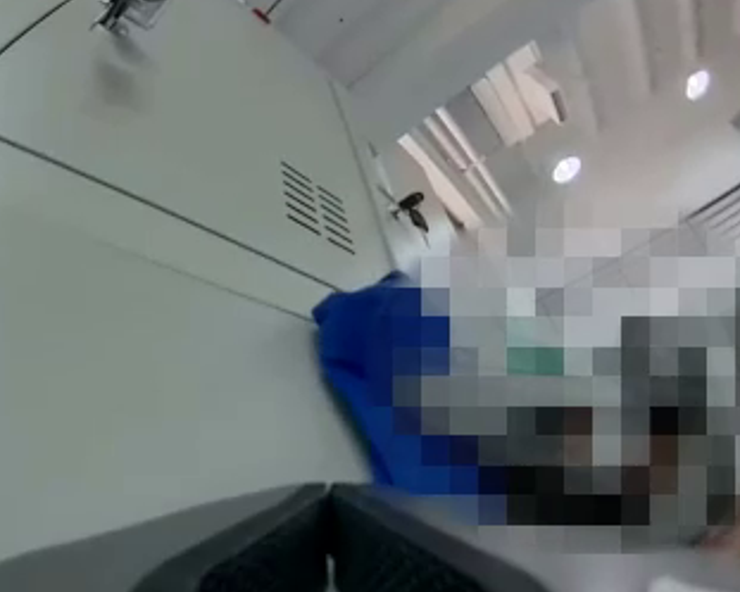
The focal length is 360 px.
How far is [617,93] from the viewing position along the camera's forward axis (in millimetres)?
2684

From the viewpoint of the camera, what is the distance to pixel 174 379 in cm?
10.4

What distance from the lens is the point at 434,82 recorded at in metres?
1.388

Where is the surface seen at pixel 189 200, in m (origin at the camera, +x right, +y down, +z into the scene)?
(-0.082, -0.045, 0.149)

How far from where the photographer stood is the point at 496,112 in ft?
14.189

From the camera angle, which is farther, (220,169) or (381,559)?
(220,169)

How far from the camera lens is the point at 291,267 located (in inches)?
7.38

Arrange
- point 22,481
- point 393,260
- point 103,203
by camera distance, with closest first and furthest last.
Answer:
1. point 22,481
2. point 103,203
3. point 393,260

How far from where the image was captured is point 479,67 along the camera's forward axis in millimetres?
1347

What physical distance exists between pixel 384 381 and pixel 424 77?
1.541 metres

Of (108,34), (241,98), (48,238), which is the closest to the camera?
(48,238)

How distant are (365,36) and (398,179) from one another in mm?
1292

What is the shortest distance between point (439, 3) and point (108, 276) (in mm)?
1734

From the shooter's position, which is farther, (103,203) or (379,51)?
(379,51)

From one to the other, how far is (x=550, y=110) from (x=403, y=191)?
4266 millimetres

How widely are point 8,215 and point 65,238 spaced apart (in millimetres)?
20

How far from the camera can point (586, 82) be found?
9.243ft

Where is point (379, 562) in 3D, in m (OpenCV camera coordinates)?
(0.004, 0.068, 0.080)

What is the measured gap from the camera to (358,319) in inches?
5.93

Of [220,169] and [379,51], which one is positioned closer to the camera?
[220,169]

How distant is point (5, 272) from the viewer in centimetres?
7.2

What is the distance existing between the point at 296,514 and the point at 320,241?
0.170 m

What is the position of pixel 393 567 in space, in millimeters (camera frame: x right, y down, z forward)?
(8, 66, 75)
